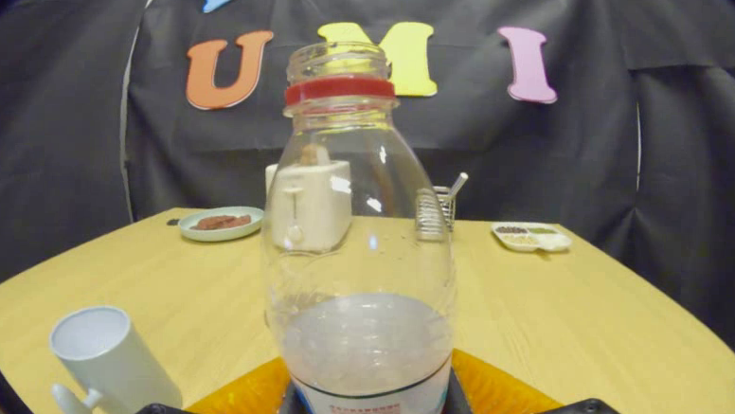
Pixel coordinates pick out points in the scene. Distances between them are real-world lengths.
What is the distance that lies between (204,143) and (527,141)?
0.961 meters

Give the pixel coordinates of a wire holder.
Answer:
(442, 206)

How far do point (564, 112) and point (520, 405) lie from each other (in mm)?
905

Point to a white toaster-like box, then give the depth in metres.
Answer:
(310, 206), 0.084 metres

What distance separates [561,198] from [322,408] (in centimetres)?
88.0

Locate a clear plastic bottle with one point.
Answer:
(363, 257)

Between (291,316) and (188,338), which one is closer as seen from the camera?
(291,316)

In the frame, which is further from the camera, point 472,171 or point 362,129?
point 472,171

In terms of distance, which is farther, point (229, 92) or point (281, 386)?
point (229, 92)

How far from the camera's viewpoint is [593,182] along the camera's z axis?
2.396 ft

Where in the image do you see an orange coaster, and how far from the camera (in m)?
(505, 394), 0.086 m

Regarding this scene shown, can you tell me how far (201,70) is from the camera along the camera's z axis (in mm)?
861

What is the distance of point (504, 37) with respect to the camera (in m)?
0.708

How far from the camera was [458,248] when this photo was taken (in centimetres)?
51.2

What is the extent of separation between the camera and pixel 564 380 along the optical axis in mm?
193

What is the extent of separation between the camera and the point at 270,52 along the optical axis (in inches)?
32.25

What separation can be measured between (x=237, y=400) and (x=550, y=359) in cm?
27.7

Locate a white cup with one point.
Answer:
(107, 361)

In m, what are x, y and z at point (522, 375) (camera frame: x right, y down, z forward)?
(0.139, 0.169, 0.212)

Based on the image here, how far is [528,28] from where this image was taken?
0.692m

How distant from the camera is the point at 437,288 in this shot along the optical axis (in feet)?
0.298

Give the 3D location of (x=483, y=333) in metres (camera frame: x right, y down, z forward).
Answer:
(0.119, 0.146, 0.276)

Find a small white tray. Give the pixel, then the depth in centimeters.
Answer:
[531,235], 56.7 centimeters
